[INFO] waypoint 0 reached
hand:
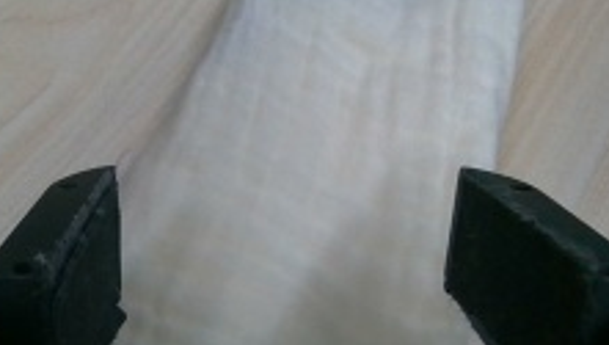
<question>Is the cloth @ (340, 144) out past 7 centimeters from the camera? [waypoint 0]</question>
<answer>Yep</answer>
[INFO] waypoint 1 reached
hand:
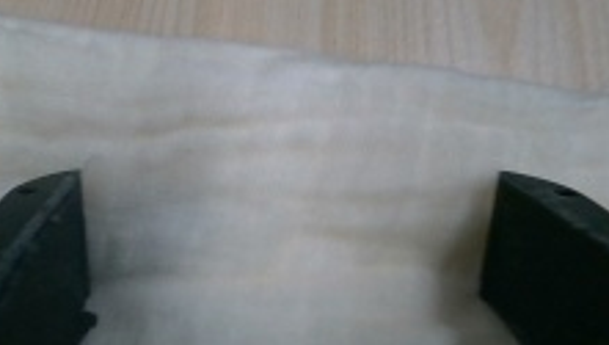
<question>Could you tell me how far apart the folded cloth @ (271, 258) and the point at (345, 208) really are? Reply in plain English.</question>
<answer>My estimate is 1.8 centimeters.</answer>
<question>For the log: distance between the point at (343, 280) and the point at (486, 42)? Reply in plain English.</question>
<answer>About 6.3 centimeters apart.</answer>
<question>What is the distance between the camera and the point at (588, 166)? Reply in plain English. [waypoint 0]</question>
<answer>Close to 16.3 centimeters.</answer>
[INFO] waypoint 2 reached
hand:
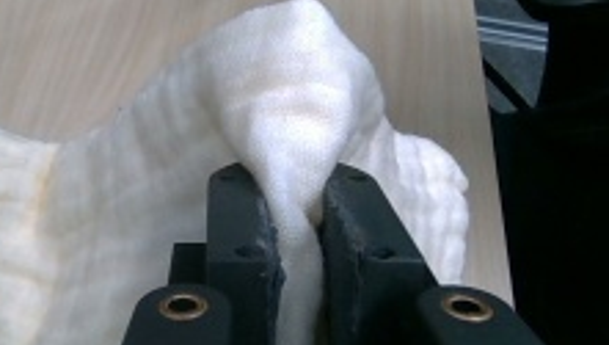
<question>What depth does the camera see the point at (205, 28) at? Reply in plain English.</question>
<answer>It's 44.3 centimeters away.</answer>
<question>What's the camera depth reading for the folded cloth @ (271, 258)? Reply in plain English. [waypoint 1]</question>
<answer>I'd estimate 11.1 centimeters.</answer>
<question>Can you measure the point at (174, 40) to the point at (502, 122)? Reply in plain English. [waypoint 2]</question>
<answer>About 27.2 centimeters.</answer>
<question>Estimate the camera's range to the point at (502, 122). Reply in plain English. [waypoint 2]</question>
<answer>It's roughly 50.8 centimeters from the lens.</answer>
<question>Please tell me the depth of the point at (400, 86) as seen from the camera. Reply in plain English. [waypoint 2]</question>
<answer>Close to 43.4 centimeters.</answer>
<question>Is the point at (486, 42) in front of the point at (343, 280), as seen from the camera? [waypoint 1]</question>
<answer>Nope</answer>
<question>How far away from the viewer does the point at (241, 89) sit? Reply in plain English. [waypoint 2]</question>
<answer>It's 11.8 centimeters away.</answer>
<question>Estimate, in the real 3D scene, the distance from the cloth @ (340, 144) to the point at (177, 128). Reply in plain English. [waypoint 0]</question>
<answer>They're about 4.1 centimeters apart.</answer>
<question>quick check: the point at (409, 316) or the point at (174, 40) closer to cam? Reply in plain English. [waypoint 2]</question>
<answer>The point at (409, 316) is nearer the lens.</answer>
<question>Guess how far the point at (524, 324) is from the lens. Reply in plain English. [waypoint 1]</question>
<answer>The depth is 8.9 centimeters.</answer>
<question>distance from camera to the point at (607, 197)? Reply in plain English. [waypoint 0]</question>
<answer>Approximately 16.0 centimeters.</answer>
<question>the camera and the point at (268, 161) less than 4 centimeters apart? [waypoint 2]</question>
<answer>Nope</answer>
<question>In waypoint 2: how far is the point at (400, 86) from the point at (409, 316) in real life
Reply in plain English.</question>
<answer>37.2 centimeters or so.</answer>
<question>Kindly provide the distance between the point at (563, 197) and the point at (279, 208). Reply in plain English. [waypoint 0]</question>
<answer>Roughly 7.2 centimeters.</answer>
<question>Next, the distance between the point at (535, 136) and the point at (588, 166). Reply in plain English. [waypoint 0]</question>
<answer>Approximately 1.5 centimeters.</answer>
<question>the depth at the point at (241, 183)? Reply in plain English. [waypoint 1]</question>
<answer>Maybe 11.5 centimeters.</answer>
